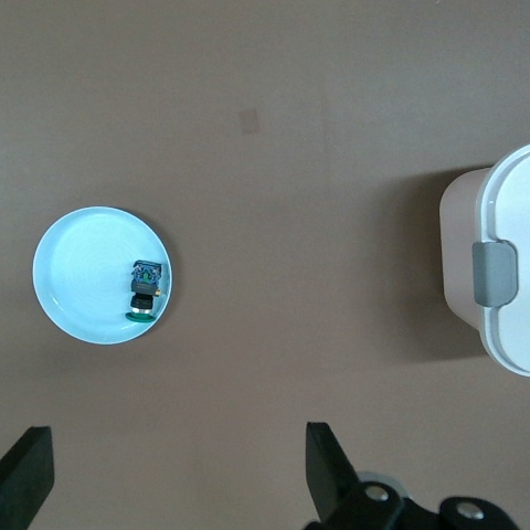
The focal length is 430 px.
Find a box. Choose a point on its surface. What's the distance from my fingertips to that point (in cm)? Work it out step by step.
Where the fingertips would meet: at (181, 431), depth ≈ 16.4 cm
Box: at (515, 265), depth ≈ 40.7 cm
Ahead = object depth - fingertip depth = 40.7 - 16.4 = 24.3 cm
Right of the fingertips ≈ 30.4 cm
Down from the fingertips ≈ -6.6 cm
Distance = sqrt(ahead^2 + right^2 + down^2) = sqrt(24.3^2 + 30.4^2 + (-6.6)^2) = 39.5 cm
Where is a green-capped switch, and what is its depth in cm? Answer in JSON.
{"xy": [145, 288], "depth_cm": 55.0}
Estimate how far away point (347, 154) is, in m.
0.543
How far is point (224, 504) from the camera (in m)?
0.634
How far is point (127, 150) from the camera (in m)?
0.550
